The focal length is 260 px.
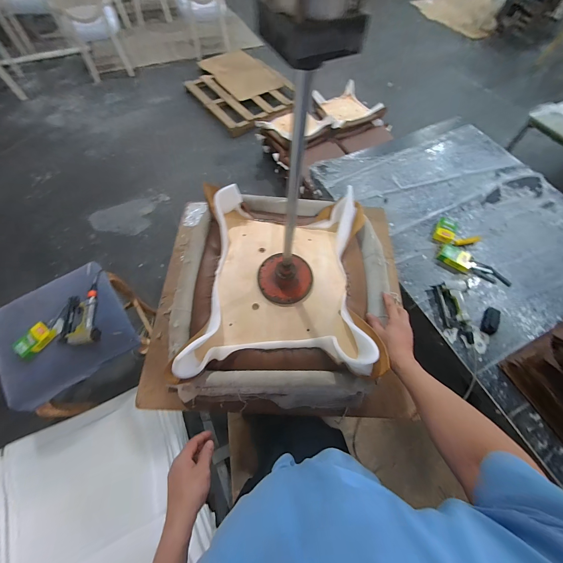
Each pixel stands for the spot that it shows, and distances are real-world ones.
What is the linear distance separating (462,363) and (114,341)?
1.291 metres

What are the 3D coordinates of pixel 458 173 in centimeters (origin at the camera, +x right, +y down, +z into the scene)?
(93.0, -56.7, 139.1)

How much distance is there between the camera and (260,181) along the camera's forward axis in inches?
91.64

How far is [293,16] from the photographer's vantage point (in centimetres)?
20.8

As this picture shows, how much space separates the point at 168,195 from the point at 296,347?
6.955 ft

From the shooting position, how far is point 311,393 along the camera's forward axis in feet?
1.982

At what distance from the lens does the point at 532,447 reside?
83.0 cm

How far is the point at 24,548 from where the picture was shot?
92.8 cm

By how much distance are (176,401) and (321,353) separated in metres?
0.361

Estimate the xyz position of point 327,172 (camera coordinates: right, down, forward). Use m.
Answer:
(0.237, -0.561, 1.360)

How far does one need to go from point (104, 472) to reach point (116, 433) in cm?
14.2

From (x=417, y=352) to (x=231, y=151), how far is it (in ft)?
7.201

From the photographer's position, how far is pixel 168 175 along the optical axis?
7.593ft

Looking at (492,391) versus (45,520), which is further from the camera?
(45,520)

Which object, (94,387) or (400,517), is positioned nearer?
(400,517)

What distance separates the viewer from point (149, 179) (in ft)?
7.561

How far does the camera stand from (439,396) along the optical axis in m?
0.456

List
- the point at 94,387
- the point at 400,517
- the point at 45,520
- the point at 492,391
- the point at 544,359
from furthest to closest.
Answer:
the point at 94,387, the point at 45,520, the point at 492,391, the point at 544,359, the point at 400,517

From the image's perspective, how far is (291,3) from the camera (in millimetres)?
204

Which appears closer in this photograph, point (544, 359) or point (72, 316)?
point (544, 359)

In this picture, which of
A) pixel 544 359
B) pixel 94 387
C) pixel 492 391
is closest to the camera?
pixel 544 359

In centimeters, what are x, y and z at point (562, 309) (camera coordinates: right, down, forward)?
(109.7, 11.0, 103.3)

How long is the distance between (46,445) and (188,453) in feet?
3.347
